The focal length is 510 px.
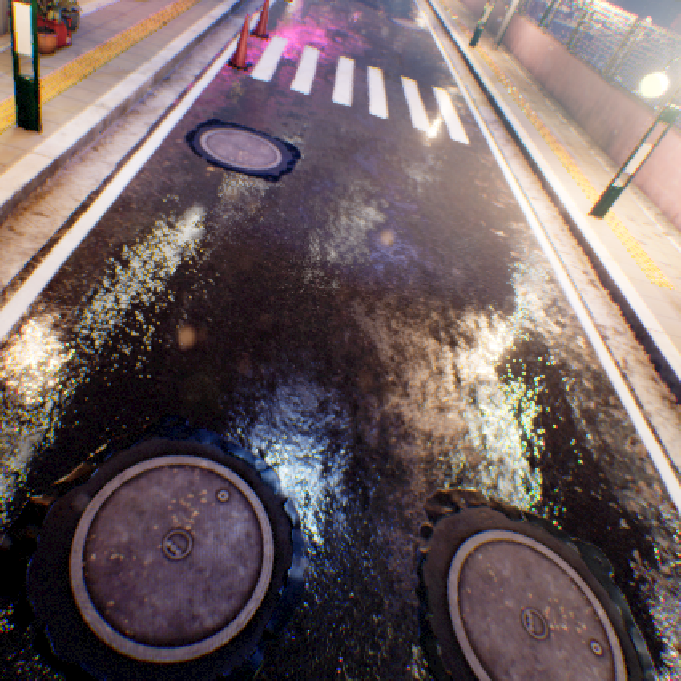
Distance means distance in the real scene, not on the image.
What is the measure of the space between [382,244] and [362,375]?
2054 mm

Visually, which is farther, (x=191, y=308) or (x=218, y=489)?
(x=191, y=308)

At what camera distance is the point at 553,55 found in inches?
524

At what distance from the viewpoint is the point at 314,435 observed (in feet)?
11.8

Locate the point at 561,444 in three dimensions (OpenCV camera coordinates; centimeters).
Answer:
(173, 79, 434)

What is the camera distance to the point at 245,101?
24.3ft

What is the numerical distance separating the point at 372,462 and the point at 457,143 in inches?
281

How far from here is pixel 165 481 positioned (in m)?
3.01

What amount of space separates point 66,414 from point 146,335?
82 centimetres

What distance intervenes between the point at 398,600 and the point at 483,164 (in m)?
7.35

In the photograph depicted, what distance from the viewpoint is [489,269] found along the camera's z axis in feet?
19.7

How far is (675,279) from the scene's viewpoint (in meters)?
6.90

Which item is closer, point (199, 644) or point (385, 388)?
point (199, 644)

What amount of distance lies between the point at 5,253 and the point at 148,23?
21.4ft

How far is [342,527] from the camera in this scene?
320cm

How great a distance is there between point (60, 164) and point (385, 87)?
7.57 meters

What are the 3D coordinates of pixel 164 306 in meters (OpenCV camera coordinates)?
(-1.40, -0.28, 3.94)

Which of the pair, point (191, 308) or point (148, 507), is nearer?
point (148, 507)

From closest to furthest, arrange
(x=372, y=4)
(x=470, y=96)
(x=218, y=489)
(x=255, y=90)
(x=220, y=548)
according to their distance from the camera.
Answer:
(x=220, y=548)
(x=218, y=489)
(x=255, y=90)
(x=470, y=96)
(x=372, y=4)

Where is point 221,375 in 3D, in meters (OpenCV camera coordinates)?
(-0.86, 0.24, 3.67)

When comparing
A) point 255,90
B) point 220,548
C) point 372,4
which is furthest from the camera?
point 372,4

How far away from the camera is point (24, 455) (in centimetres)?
283

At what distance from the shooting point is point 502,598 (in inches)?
128
